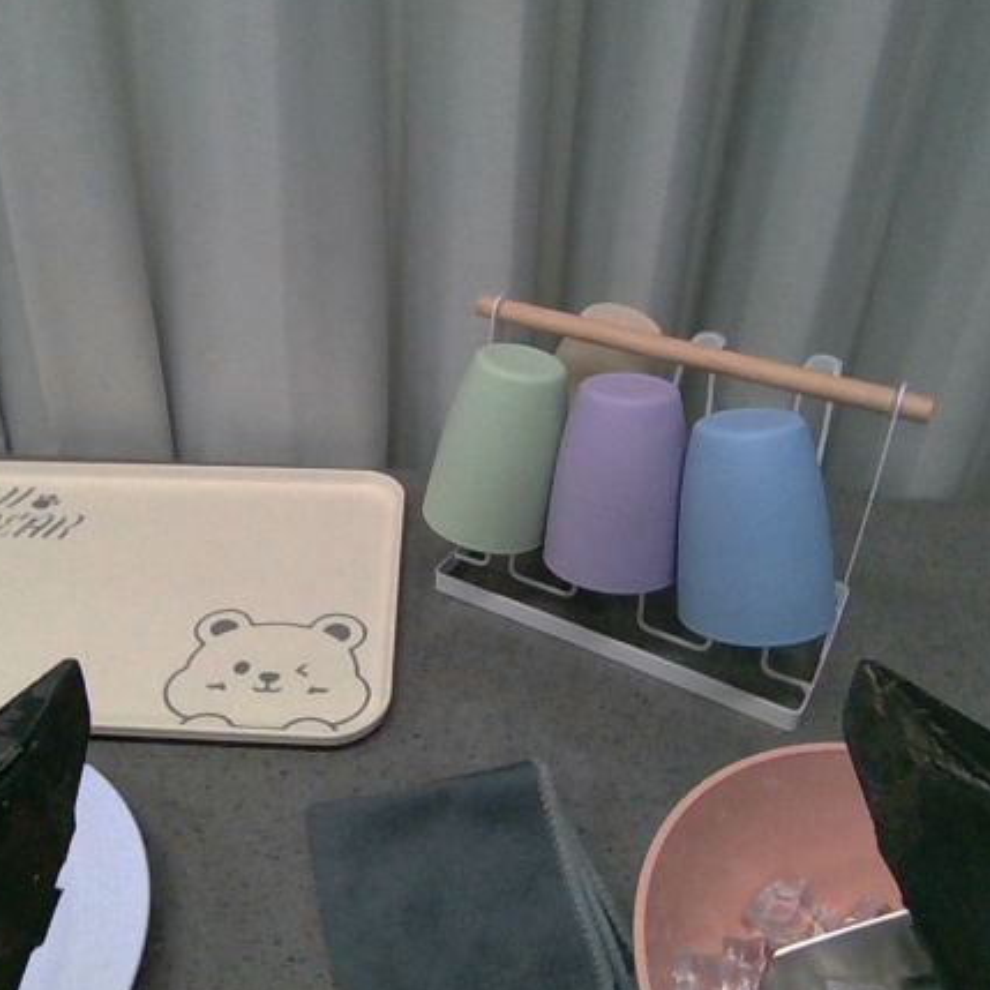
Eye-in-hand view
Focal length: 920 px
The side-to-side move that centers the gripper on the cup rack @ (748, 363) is 7.6 inches to the right.
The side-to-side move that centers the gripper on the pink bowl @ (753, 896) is 5.7 inches to the right.
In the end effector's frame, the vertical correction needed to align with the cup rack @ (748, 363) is 4.9 inches down.
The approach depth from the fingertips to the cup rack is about 15.1 inches.
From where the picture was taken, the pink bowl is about 14.5 inches away.
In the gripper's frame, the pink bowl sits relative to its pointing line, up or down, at 10.3 inches down.
